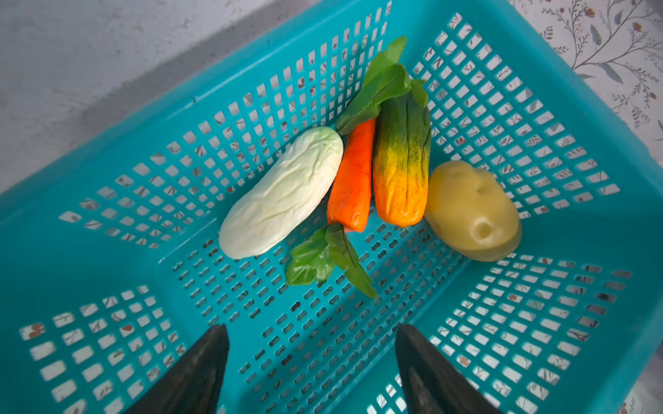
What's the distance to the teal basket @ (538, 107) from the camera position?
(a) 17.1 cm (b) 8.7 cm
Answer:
a
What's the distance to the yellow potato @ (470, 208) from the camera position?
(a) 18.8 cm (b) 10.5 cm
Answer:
a
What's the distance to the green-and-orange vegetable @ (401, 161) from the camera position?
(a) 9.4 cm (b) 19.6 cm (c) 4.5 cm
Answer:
b
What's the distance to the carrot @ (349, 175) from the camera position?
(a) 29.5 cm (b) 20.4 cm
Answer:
b
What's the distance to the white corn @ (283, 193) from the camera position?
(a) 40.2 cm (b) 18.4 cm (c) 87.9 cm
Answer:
b
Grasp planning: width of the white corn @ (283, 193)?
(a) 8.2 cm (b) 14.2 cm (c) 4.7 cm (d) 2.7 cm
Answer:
c
